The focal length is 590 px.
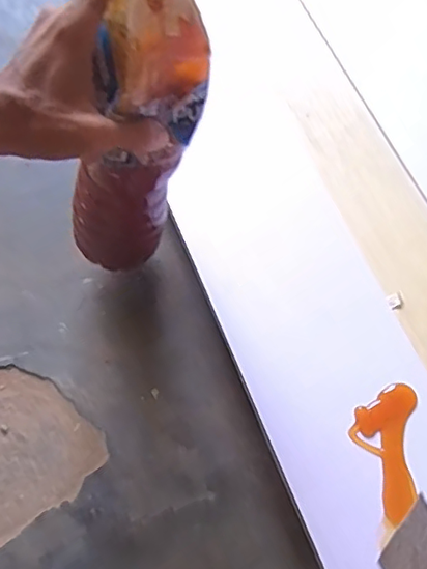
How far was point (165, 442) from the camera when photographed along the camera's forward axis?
0.56 meters

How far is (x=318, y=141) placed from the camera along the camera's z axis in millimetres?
673

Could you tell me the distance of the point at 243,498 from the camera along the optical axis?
0.53 meters

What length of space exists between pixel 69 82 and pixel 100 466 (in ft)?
1.09

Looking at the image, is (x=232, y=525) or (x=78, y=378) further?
(x=78, y=378)

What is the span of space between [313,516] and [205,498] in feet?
0.34

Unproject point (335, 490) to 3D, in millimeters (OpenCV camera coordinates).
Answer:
(105, 178, 489)

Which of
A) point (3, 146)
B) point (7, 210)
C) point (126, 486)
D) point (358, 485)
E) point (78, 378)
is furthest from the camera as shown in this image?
point (7, 210)

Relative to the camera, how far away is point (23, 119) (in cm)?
40.6

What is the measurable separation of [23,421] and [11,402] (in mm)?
24

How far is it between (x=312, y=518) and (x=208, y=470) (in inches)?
4.34

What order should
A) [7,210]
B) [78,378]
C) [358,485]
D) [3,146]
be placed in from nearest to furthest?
[3,146] < [358,485] < [78,378] < [7,210]

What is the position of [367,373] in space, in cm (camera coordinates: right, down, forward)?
(14.4, 8.3, 53.3)

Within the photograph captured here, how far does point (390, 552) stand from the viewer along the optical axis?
1.200 ft

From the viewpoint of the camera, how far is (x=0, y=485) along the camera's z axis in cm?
55.0

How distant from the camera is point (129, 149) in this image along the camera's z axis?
0.44 m

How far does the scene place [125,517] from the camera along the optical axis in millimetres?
525

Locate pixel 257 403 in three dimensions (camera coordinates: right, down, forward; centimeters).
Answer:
(4.1, 11.2, 54.0)

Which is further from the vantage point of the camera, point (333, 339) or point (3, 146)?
point (333, 339)

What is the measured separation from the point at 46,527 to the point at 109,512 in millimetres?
57

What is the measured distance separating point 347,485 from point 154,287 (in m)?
0.28

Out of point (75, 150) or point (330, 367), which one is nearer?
point (75, 150)

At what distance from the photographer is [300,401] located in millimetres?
532
